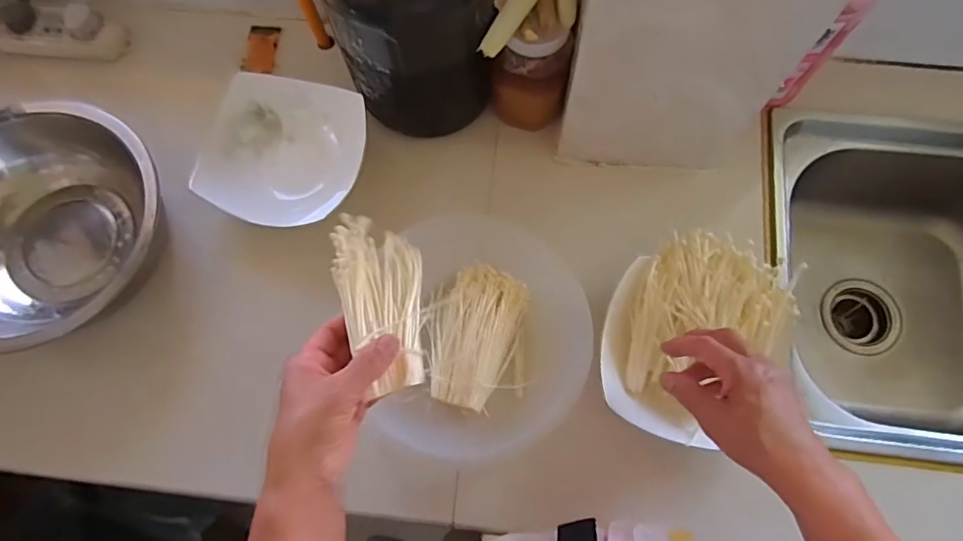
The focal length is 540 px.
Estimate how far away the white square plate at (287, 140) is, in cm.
62.6
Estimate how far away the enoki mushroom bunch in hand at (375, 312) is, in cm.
43.1
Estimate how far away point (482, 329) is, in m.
0.555
